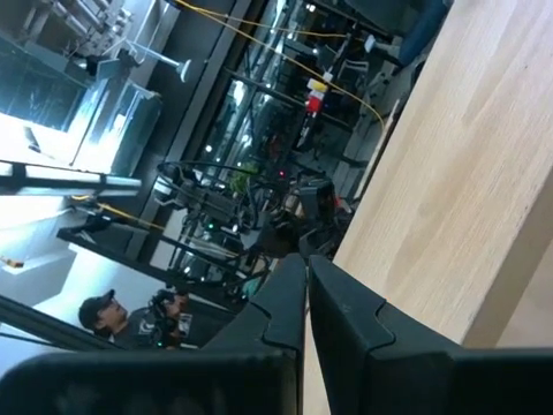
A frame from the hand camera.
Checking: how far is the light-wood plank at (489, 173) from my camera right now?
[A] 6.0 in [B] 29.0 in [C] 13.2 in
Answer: [A]
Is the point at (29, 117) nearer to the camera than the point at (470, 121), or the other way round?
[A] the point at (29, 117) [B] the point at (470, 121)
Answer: [B]
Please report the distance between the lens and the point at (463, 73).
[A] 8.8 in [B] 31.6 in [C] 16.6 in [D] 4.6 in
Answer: [A]
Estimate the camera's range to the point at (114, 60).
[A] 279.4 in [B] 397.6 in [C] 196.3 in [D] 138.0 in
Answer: [D]
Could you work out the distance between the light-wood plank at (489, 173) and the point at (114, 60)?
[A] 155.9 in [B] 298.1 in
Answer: [A]
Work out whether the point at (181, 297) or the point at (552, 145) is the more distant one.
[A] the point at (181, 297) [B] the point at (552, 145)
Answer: [A]
